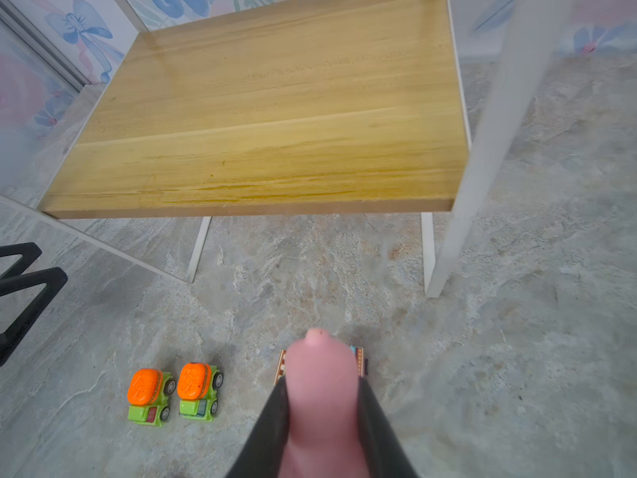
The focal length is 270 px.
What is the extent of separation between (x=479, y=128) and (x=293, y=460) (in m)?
0.11

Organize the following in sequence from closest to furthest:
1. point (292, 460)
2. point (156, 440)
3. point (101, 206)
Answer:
1. point (292, 460)
2. point (101, 206)
3. point (156, 440)

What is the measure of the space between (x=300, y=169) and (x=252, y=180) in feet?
0.10

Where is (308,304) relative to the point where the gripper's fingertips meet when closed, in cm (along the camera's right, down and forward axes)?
(-1.2, 1.6, 19.8)

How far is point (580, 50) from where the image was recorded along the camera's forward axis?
0.36 metres

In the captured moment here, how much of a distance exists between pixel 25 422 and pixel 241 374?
270 mm

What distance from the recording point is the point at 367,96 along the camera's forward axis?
0.17m

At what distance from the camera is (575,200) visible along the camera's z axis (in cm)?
27.0

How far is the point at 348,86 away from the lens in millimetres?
172

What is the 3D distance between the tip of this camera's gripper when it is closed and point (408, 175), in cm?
10.2

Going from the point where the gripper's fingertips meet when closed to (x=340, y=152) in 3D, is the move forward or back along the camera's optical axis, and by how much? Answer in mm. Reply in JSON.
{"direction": "forward", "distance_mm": 57}

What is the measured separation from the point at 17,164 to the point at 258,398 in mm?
723

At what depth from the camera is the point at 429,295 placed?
0.840 feet

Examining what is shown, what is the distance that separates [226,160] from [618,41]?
518mm

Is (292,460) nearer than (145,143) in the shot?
Yes

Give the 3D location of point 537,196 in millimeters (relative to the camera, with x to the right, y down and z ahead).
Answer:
(233, -42, 281)

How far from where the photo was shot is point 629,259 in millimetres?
239

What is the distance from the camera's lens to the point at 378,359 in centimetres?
25.5

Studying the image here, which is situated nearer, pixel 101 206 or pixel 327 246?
pixel 101 206

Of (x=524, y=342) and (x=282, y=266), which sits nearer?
(x=524, y=342)

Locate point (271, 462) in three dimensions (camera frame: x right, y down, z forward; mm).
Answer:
(-10, 47, 60)

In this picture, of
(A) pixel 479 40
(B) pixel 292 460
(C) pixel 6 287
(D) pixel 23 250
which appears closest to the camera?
(B) pixel 292 460

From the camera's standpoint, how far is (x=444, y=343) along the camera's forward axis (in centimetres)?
24.7

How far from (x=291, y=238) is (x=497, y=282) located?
0.733ft

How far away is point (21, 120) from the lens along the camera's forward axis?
1.891 ft

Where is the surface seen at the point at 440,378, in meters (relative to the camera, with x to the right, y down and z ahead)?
(0.109, 0.116, 0.237)

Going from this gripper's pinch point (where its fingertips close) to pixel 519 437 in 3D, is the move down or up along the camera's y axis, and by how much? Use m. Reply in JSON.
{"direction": "down", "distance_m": 0.096}
